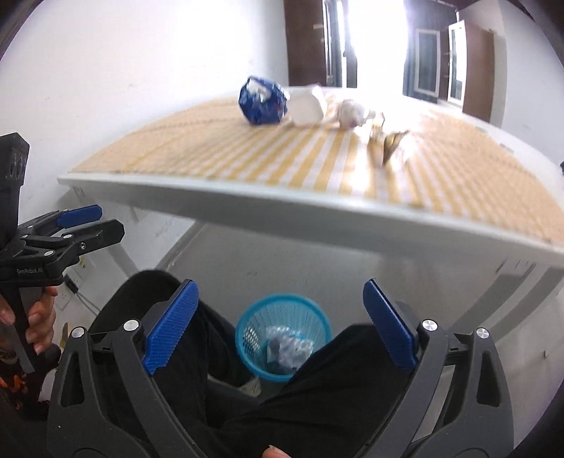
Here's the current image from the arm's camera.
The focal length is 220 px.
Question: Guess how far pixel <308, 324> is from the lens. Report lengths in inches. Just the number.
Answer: 24.9

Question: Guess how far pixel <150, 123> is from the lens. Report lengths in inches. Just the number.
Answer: 26.0

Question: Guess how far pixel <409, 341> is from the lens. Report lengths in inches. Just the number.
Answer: 2.5

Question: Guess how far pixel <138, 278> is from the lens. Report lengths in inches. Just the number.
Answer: 14.0

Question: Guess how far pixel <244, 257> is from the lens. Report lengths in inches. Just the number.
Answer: 42.8

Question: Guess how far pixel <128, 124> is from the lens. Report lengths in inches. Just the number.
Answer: 26.5

